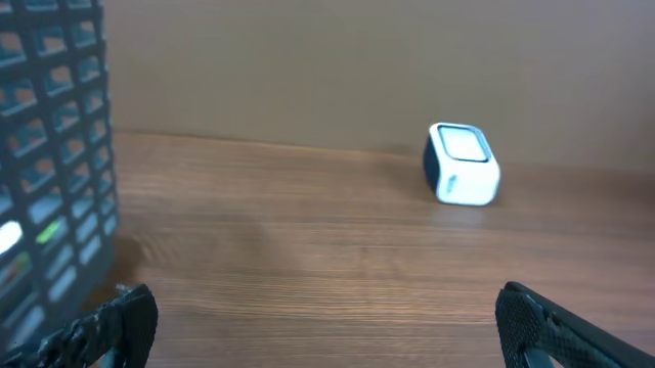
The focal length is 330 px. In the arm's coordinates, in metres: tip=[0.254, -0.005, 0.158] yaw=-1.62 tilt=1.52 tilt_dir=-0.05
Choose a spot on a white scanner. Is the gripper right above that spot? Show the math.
White scanner: pixel (463, 163)
Going straight down, the gripper lands: below the image
Gap right in the image ≈ 0.212 m
Gap up in the image ≈ 0.375 m
Image right, in the arm's axes = (cos(yaw), sin(yaw)) = (cos(-1.62), sin(-1.62)) = (-0.049, -0.999)
Image up, in the arm's axes = (-sin(yaw), cos(yaw)) = (0.999, -0.049)
Move = gap right × image right + gap up × image up = 0.212 × (-0.049, -0.999) + 0.375 × (0.999, -0.049) = (0.364, -0.230) m
Target = tip + move = (0.254, -0.005) + (0.364, -0.230) = (0.618, -0.235) m
Distance to move = √(0.364² + (-0.230)²) = 0.431 m
Lined up (within 0.02 m)? 0.431 ≥ 0.02, so no
